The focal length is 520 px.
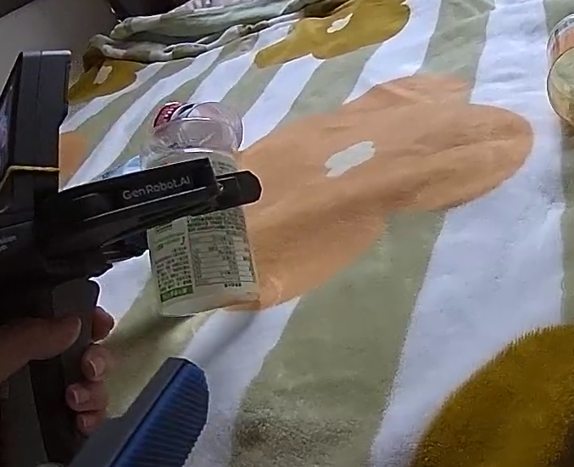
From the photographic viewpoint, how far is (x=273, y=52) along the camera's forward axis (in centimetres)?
70.9

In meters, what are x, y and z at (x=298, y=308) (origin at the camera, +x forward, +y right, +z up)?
(0.263, 0.005, -0.038)

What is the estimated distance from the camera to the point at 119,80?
2.954ft

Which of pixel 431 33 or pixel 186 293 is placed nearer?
pixel 186 293

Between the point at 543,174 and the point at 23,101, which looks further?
the point at 543,174

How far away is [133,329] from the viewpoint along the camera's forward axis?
0.32 metres

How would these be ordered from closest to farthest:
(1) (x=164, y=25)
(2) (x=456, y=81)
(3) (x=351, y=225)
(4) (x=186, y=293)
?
(4) (x=186, y=293) < (3) (x=351, y=225) < (2) (x=456, y=81) < (1) (x=164, y=25)

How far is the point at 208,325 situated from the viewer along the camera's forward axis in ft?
0.94

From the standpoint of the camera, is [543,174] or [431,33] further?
[431,33]

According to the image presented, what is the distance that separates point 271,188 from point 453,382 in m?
0.25

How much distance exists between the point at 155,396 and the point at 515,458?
111mm

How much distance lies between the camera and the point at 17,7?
43.33 inches

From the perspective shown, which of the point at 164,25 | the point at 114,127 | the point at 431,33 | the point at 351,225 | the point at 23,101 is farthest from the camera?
the point at 164,25

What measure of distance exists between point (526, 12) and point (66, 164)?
617 mm

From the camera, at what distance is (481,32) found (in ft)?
1.58

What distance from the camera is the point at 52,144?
0.641ft

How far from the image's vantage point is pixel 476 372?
0.560 ft

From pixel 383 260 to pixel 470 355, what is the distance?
0.09 metres

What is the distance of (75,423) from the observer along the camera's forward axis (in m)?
0.19

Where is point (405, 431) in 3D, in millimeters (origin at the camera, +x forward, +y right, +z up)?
(171, 39, -70)

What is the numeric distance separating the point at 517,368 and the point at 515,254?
0.07 metres

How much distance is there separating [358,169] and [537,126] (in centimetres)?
12.5

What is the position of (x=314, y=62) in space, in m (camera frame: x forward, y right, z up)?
(0.612, 0.028, 0.207)
